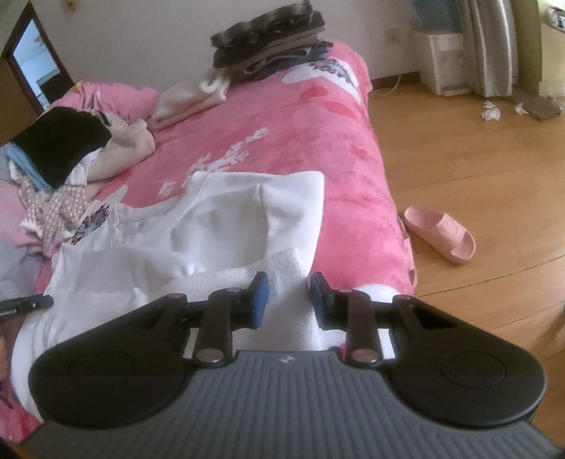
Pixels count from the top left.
**Question:** In this picture, how far from the camera is pixel (x=264, y=103), in metres?
**Answer:** 0.445

**Question:** Using depth, how far is pixel (x=337, y=161) from pixel (x=400, y=144), in metres?
**Answer:** 0.921

**Question:** Can you see whether pixel (x=337, y=161) or pixel (x=261, y=21) is farther from the camera?
**Answer:** pixel (x=261, y=21)

**Question:** Ranking pixel (x=400, y=144) and pixel (x=246, y=148) by distance from the camera, which comes out farther?
**Answer:** pixel (x=400, y=144)

